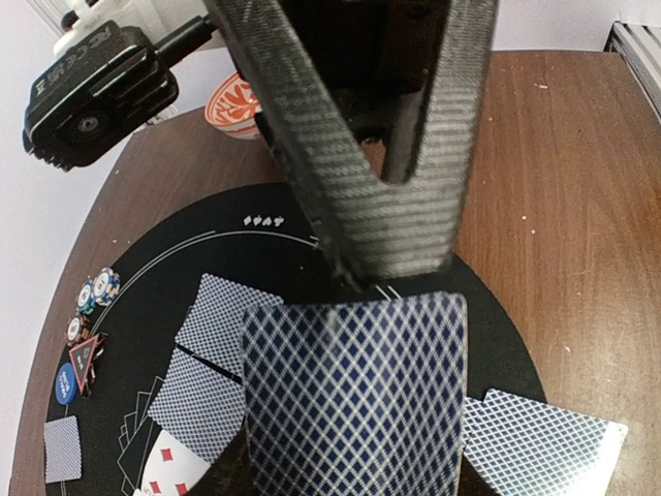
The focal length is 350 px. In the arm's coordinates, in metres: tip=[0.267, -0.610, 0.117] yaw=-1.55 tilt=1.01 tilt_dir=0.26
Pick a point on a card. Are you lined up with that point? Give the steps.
Card: at (531, 448)
Where the gripper would land if lowered straight down: (343, 438)
Gap right in the picture ≈ 0.067 m
Gap up in the picture ≈ -0.012 m
Picture right, in the arm's axes = (cos(yaw), sin(yaw)) = (cos(-1.55), sin(-1.55)) = (0.021, -1.000)
Picture up, in the arm's axes = (-sin(yaw), cos(yaw)) = (1.000, 0.021)
Move = gap right × picture right + gap up × picture up = 0.067 × (0.021, -1.000) + (-0.012) × (1.000, 0.021) = (-0.011, -0.067) m
Goal = tip + move = (0.267, -0.610) + (-0.011, -0.067) = (0.256, -0.677) m
Length of the move = √((-0.011)² + (-0.067)²) = 0.068 m
Lined up (within 0.02 m)? 0.068 ≥ 0.02, so no
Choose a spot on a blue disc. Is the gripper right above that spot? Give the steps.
Blue disc: at (65, 381)
Where the gripper would land if lowered straight down: (343, 438)
Gap right in the picture ≈ -0.356 m
Gap up in the picture ≈ 0.025 m
Picture right, in the arm's axes = (cos(yaw), sin(yaw)) = (cos(-1.55), sin(-1.55)) = (0.021, -1.000)
Picture up, in the arm's axes = (-sin(yaw), cos(yaw)) = (1.000, 0.021)
Move = gap right × picture right + gap up × picture up = -0.356 × (0.021, -1.000) + 0.025 × (1.000, 0.021) = (0.018, 0.357) m
Goal = tip + move = (0.267, -0.610) + (0.018, 0.357) = (0.285, -0.253) m
Length of the move = √(0.018² + 0.357²) = 0.357 m
Lined up (within 0.02 m)? 0.357 ≥ 0.02, so no
